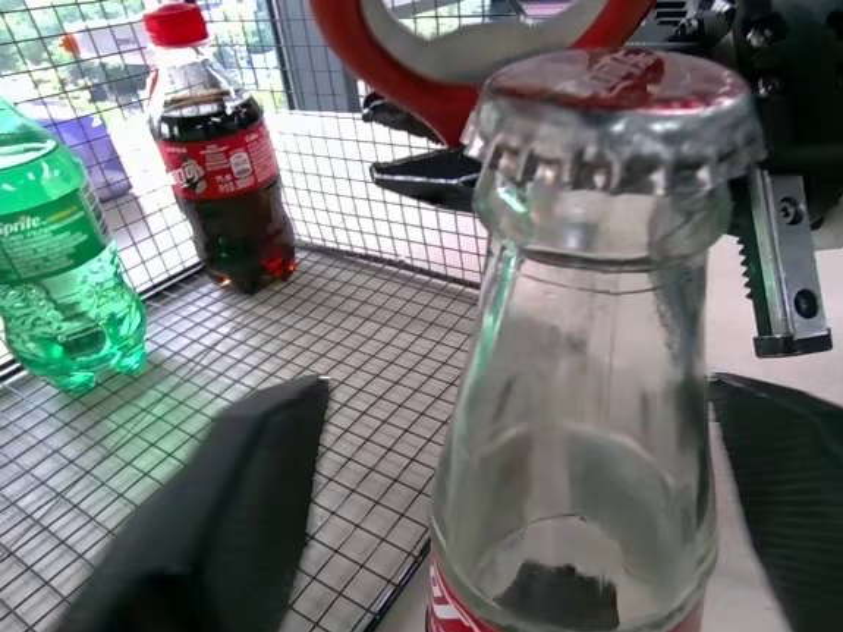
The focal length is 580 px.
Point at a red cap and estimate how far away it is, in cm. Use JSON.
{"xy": [176, 25], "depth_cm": 28.4}
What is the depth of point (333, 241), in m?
0.400
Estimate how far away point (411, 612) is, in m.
0.196
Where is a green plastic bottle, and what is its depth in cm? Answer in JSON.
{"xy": [60, 294], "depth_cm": 25.3}
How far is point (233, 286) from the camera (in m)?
0.358
